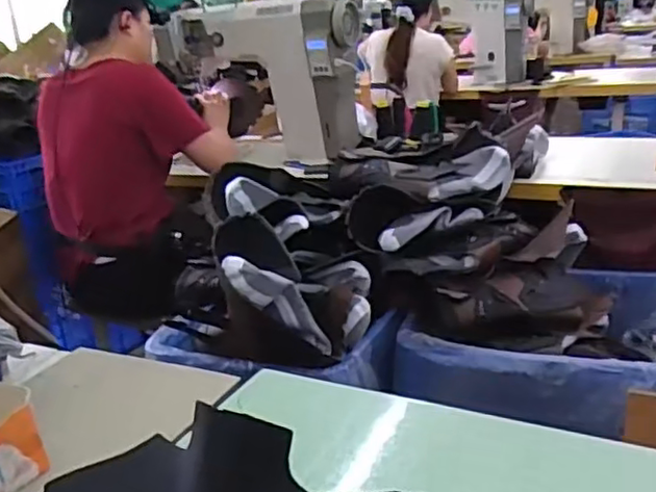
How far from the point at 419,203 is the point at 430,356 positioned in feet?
0.87

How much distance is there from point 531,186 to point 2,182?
153.2cm

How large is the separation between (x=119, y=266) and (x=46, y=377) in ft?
2.60

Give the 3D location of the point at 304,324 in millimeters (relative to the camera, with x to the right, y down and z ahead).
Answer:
(-37, 123, 1068)

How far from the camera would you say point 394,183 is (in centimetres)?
116.0

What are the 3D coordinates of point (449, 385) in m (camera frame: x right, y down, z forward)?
(0.202, 0.232, 1.129)

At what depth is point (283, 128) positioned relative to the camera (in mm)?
1792

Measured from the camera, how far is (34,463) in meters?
0.62

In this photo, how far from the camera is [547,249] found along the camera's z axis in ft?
4.02

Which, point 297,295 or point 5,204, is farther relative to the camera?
point 5,204

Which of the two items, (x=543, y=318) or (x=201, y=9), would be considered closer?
(x=543, y=318)

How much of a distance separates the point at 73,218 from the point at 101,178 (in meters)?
0.12

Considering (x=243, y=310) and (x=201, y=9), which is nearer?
(x=243, y=310)

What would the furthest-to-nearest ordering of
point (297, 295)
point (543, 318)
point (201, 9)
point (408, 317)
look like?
point (201, 9) → point (408, 317) → point (543, 318) → point (297, 295)

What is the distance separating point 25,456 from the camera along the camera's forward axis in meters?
0.61

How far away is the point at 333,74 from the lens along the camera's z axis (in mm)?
1609

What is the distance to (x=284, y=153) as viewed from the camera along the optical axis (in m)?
1.81

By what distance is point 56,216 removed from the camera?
157.1 centimetres

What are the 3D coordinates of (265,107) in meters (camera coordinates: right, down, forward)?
(-0.169, -0.371, 1.814)

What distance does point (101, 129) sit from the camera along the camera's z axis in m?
1.52

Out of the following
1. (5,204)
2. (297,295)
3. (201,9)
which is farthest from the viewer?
(5,204)

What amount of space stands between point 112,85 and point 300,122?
480mm

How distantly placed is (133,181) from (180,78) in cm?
41.4
